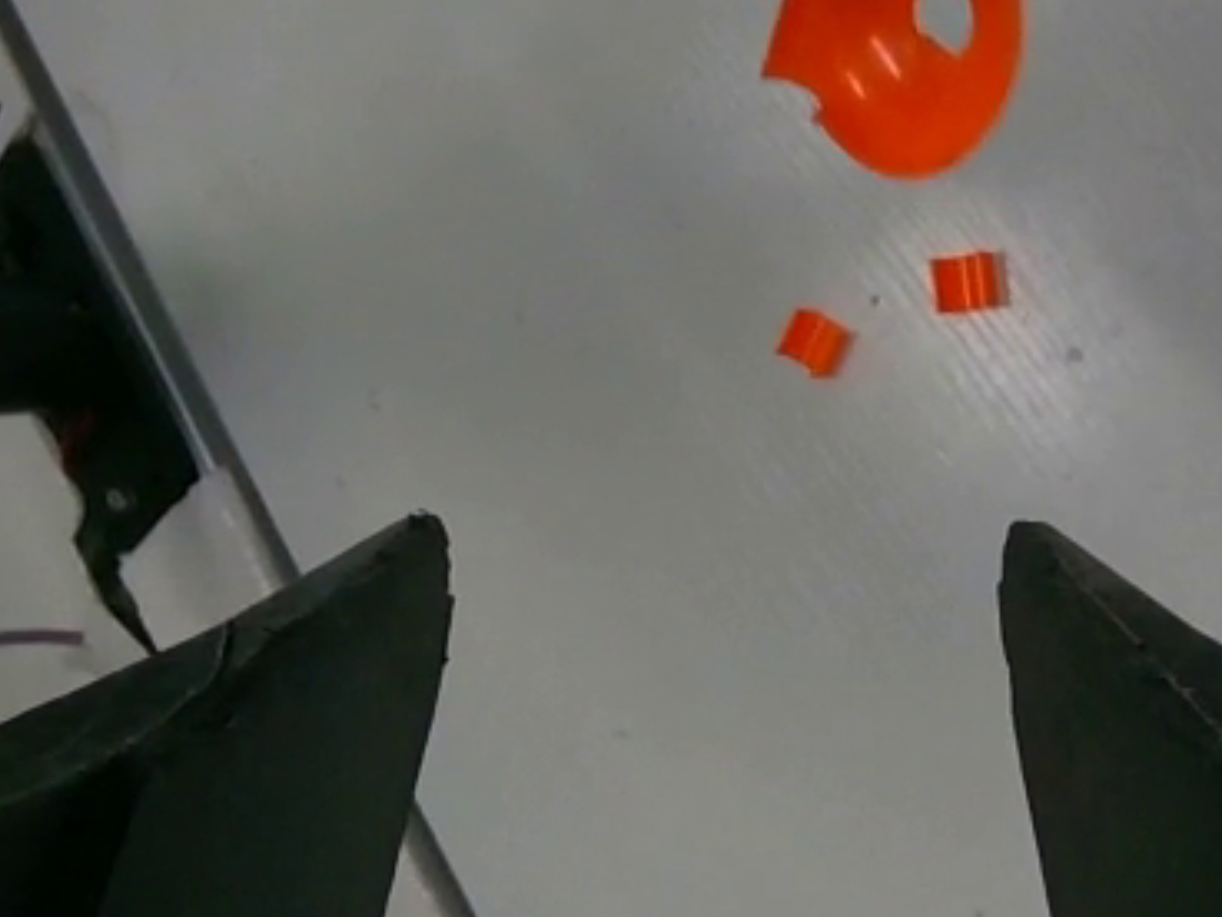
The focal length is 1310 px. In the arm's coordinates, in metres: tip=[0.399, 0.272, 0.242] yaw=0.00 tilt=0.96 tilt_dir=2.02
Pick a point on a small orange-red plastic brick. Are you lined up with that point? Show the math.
Small orange-red plastic brick: at (818, 343)
Going straight down, the gripper lands at: (1210, 423)
Offset right in the image ≈ -0.115 m
Offset up in the image ≈ 0.020 m
Image right, in the arm's axes = (cos(yaw), sin(yaw)) = (cos(0.00), sin(0.00)) = (1.000, 0.000)
Image up, in the arm's axes = (-sin(yaw), cos(yaw)) = (0.000, 1.000)
Move = offset right * image right + offset up * image up = -0.115 * (1.000, 0.000) + 0.020 * (0.000, 1.000) = (-0.115, 0.020) m
Target = tip + move = (0.399, 0.272) + (-0.115, 0.020) = (0.284, 0.292) m
Distance to move = sqrt((-0.115)^2 + 0.020^2) = 0.117 m
Lined up (within 0.02 m)? 0.117 >= 0.02, so no
